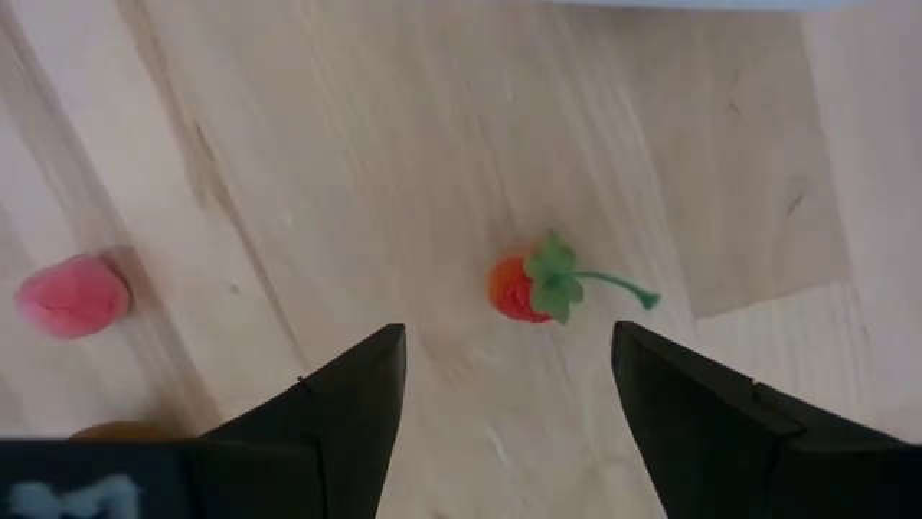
Identify whether the green stem at (610, 278) is left or right of the gripper in the image.
right
Would the gripper still be short of the green stem at (610, 278) after advancing 12cm in the direction it points? Reply YES or NO.
NO
